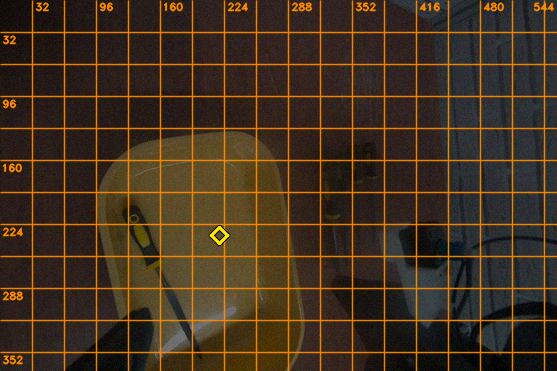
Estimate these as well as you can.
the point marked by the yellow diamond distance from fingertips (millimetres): 208
